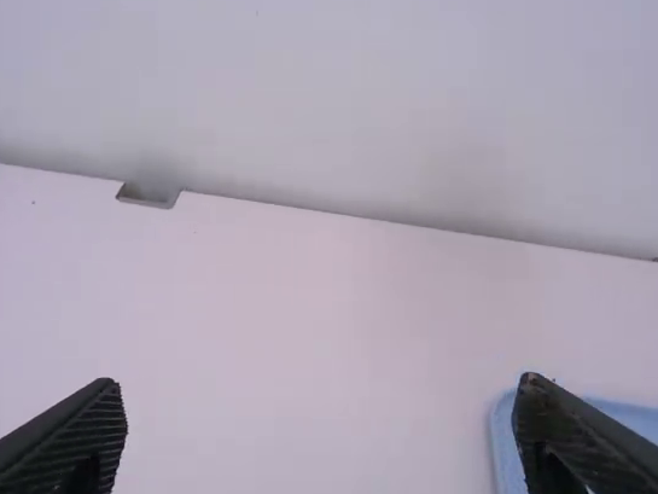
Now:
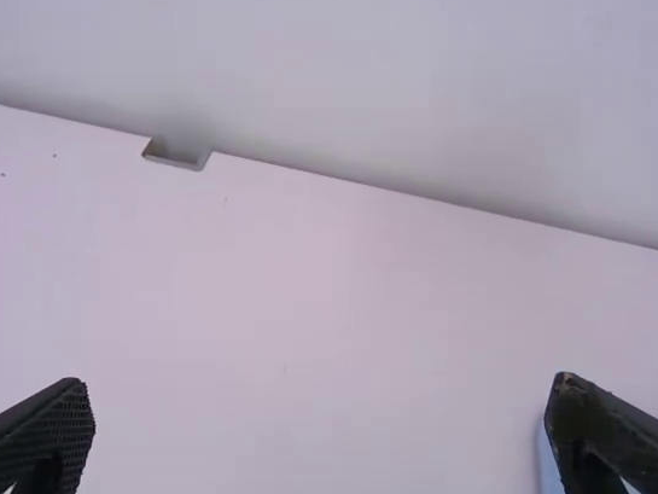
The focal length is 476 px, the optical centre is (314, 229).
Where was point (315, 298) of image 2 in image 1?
[280, 314]
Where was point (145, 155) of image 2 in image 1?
[118, 197]
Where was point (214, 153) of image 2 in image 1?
[183, 192]
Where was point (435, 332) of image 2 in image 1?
[391, 337]
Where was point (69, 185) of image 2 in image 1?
[47, 227]
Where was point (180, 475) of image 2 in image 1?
[158, 480]
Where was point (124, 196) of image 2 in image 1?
[100, 234]
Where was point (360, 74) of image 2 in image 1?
[309, 112]
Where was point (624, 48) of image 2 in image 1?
[527, 77]
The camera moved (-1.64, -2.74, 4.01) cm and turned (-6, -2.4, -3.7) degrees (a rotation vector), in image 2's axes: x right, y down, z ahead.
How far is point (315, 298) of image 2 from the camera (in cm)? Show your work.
Same point in image 1: (280, 314)
Lens distortion: small
Without the rotation = (280, 314) rotated by (6, 2.4, 3.7) degrees = (297, 262)
Disparity in y = 262 - 298 = -36 px
Pixels from centre = 262 - 229 = 33 px
Depth = (focal length × move down - pixels from centre × move ahead) / disparity = (476 × (-2.74) - 33 × 4.01) / (-36) = (-1304.24 - 132.33) / (-36) = -1436.57 / (-36) = 39.9 cm
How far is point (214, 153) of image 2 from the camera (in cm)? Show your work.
Same point in image 1: (183, 192)
Lens distortion: small
Without the rotation = (183, 192) rotated by (6, 2.4, 3.7) degrees = (207, 134)
Disparity in y = 134 - 153 = -19 px
Pixels from centre = 134 - 229 = -95 px
Depth = (focal length × move down - pixels from centre × move ahead) / disparity = (476 × (-2.74) - (-95) × 4.01) / (-19) = (-1304.24 - (-380.95)) / (-19) = -923.29 / (-19) = 48.6 cm
